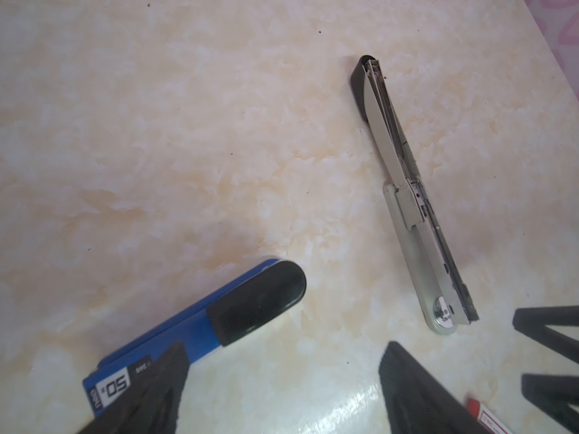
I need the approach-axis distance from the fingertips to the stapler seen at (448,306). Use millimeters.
110
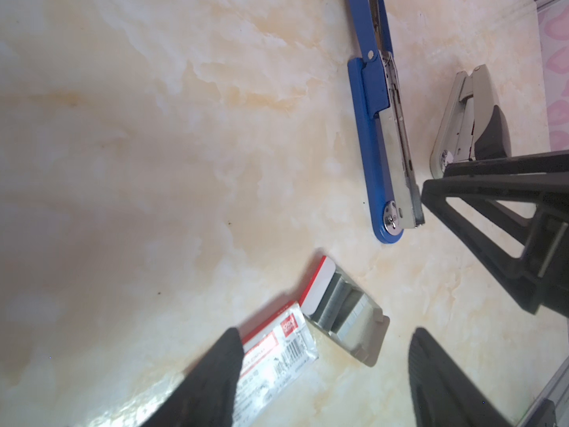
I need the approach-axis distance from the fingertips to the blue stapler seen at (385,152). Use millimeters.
149
